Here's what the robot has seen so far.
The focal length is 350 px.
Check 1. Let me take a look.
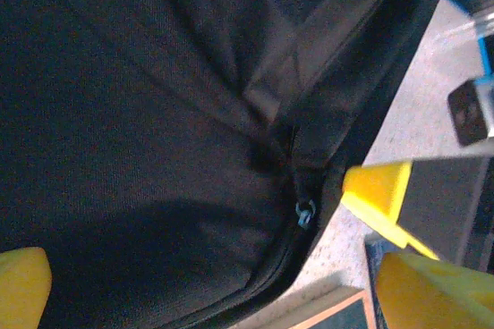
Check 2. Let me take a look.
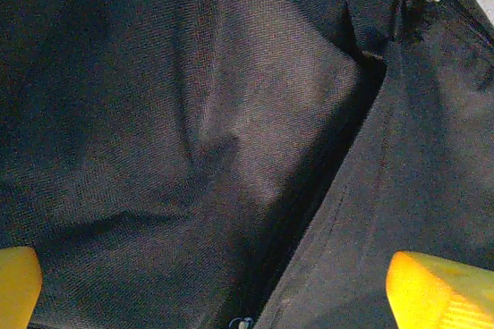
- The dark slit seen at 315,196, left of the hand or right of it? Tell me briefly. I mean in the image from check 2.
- Easy: right.
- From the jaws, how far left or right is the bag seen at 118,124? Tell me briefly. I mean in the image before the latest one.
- About 1.9 in to the left, I think.
